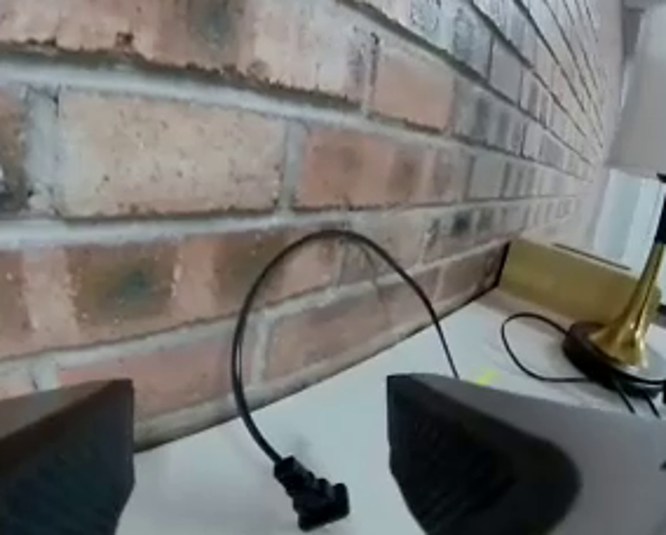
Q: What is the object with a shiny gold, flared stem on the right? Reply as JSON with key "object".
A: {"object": "lamp"}
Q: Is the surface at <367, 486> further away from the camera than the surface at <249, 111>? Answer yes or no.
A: yes
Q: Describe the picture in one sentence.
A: A black power cord with a plug arches up from a white surface beside a brick wall, with a gold lamp to the right and dark gripper fingers in the foreground.
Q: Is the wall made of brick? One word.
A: Yes
